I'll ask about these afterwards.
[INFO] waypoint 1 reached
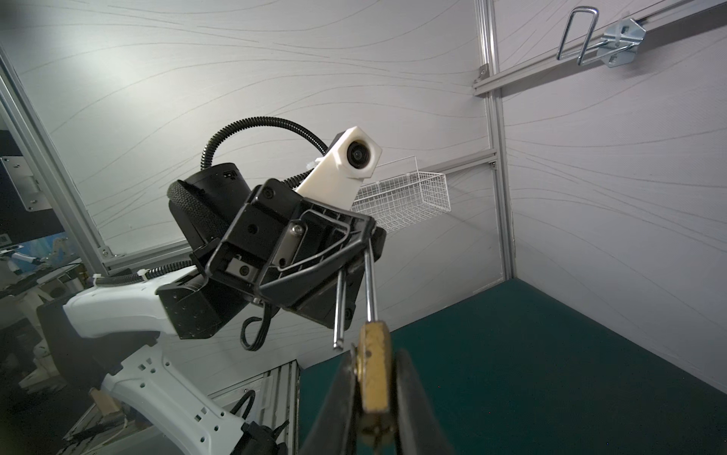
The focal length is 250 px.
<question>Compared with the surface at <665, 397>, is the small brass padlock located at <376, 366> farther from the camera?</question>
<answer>no</answer>
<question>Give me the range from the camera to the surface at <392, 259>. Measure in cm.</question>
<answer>75.0 centimetres</answer>
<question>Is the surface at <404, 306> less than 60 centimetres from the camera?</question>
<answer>no</answer>
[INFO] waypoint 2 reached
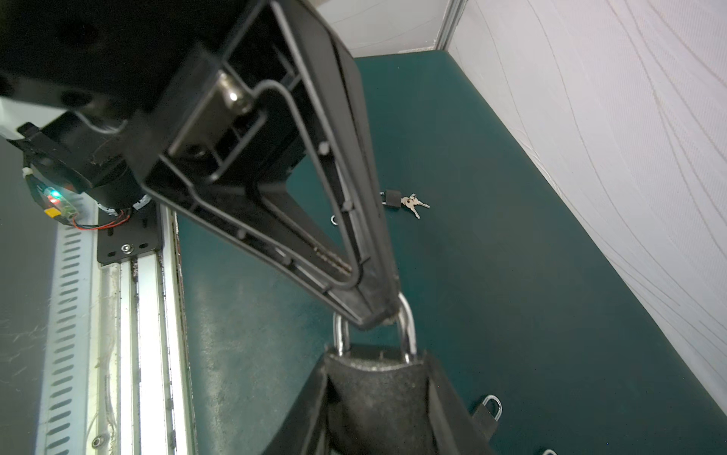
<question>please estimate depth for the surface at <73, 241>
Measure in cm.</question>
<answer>34.5 centimetres</answer>
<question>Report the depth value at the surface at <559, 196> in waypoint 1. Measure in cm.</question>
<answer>63.0 centimetres</answer>
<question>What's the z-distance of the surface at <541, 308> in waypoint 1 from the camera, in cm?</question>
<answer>69.6 centimetres</answer>
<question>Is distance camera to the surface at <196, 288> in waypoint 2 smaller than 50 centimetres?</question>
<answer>yes</answer>
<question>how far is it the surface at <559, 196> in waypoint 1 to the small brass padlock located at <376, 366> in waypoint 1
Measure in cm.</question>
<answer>71.8 centimetres</answer>
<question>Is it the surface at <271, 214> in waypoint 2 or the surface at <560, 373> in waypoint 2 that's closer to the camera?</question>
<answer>the surface at <271, 214> in waypoint 2</answer>
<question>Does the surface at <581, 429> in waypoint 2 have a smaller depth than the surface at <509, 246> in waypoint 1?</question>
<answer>yes</answer>
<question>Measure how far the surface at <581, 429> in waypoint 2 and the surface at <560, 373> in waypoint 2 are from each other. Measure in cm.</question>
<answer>6.4 centimetres</answer>
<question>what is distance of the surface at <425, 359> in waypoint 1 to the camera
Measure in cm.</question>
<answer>62.9 centimetres</answer>
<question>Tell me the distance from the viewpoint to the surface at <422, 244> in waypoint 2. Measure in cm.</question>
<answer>44.9 centimetres</answer>
